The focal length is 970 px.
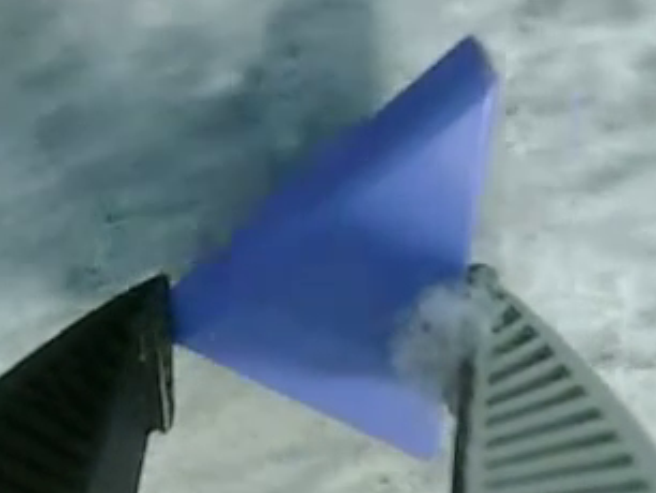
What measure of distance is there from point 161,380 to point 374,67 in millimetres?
46

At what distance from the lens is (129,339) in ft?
0.37

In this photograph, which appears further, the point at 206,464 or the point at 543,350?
the point at 206,464

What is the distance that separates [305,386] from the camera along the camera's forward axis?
12.5 centimetres

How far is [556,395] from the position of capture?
0.345 ft

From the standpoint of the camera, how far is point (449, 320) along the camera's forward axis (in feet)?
0.38

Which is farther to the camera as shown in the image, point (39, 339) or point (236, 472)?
point (236, 472)

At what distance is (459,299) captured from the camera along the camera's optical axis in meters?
0.12

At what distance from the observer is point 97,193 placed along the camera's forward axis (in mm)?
117

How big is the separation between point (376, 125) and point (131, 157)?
3.0cm

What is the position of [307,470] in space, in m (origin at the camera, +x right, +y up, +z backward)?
(-0.003, -0.034, -0.154)

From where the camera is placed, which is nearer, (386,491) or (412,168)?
(412,168)

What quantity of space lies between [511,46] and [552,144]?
0.050ft

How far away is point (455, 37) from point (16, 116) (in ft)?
0.17

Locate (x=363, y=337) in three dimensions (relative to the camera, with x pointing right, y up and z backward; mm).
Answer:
(4, -11, -119)

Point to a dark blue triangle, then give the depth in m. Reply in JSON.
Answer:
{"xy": [354, 254], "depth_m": 0.111}

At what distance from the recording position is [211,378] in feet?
0.46

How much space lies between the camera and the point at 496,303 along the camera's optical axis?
11.9 centimetres
